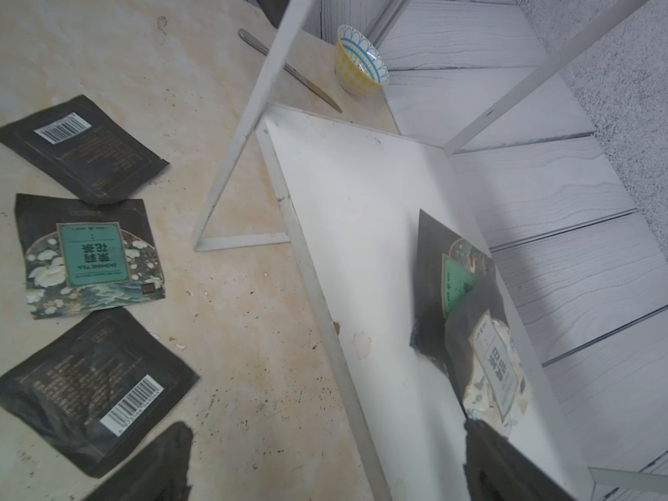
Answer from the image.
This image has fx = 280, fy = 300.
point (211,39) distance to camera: 0.39 m
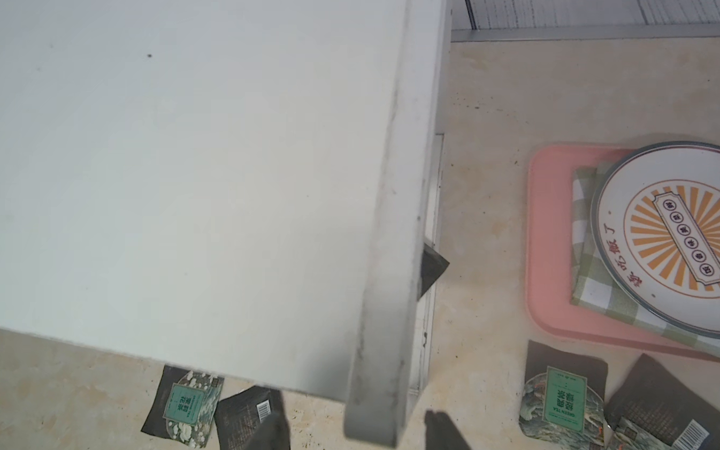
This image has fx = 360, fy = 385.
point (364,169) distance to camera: 0.12 m
